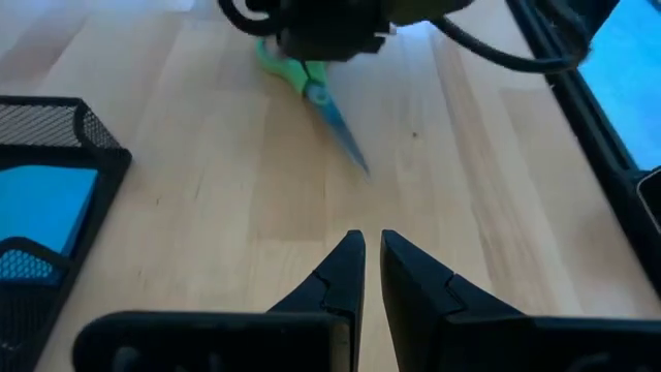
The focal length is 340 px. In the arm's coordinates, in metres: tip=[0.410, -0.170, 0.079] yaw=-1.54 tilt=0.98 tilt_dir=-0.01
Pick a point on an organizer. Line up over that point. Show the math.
Organizer: pixel (54, 133)
Going straight down, the gripper lands at: (345, 318)
Error right in the picture ≈ -0.184 m
Error up in the picture ≈ 0.103 m
Picture right, in the arm's axes = (cos(yaw), sin(yaw)) = (cos(-1.54), sin(-1.54)) = (0.031, -1.000)
Picture up, in the arm's axes = (-sin(yaw), cos(yaw)) = (1.000, 0.031)
Move = error right * picture right + error up * picture up = -0.184 * (0.031, -1.000) + 0.103 * (1.000, 0.031) = (0.097, 0.187) m
Target = tip + move = (0.410, -0.170) + (0.097, 0.187) = (0.507, 0.017) m
Length of the move = sqrt(0.097^2 + 0.187^2) = 0.211 m
Already lined up (within 0.02 m)? 0.211 >= 0.02, so no
